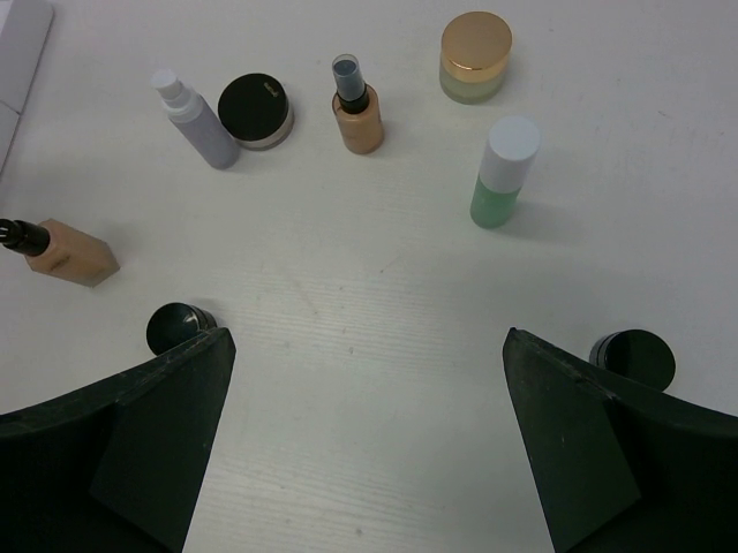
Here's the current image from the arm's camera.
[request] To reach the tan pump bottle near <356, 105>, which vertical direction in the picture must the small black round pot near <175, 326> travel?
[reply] Up
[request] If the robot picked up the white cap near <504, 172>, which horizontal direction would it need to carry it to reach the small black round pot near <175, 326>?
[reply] Left
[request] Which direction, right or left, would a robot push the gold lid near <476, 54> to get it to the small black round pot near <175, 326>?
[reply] Left
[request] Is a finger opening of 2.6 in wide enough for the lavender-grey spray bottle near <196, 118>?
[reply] Yes
